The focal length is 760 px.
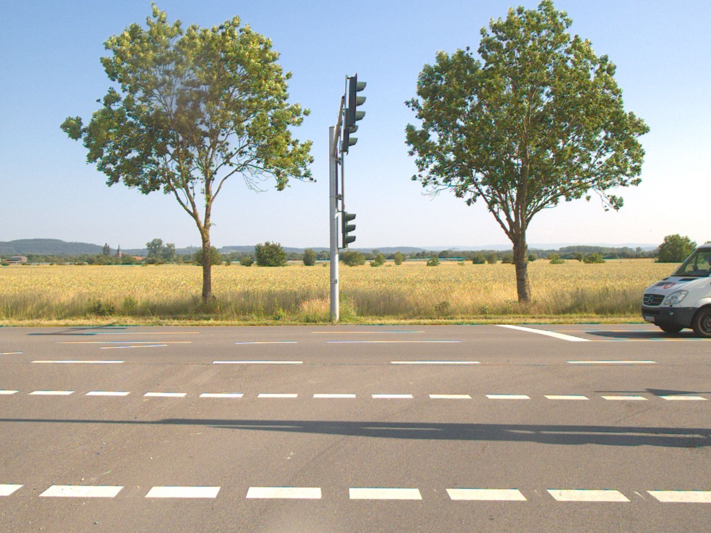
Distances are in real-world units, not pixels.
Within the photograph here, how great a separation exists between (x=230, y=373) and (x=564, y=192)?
96.6 ft

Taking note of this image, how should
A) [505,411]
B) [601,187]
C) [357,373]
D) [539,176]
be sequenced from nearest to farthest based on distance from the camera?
1. [505,411]
2. [357,373]
3. [601,187]
4. [539,176]

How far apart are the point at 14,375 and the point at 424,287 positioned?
1215 inches

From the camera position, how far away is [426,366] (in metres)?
12.3

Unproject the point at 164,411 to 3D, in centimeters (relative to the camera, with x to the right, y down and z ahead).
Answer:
(-206, 149, 815)

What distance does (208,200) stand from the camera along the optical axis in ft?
108

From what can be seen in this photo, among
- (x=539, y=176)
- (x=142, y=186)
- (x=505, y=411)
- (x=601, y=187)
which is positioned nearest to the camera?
(x=505, y=411)

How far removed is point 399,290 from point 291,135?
1041 centimetres

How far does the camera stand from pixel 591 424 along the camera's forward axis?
7512 millimetres

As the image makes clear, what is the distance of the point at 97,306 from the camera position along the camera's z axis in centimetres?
3241

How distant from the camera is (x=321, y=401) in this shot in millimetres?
8823

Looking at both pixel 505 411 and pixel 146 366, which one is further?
pixel 146 366

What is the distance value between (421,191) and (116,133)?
13.8 metres

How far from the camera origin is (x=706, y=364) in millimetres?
12568

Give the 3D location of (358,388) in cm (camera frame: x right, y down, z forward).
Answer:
(4, 149, 979)

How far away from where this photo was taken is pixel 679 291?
18.5 m

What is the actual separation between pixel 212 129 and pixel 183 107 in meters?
3.36

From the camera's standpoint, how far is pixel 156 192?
37.2 meters

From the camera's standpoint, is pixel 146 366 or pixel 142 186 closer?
pixel 146 366

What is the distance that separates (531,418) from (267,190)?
2512cm

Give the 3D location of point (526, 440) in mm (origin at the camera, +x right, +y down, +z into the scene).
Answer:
(1529, 1480, 6856)

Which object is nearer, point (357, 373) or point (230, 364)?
point (357, 373)

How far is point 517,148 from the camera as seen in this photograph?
31593 mm
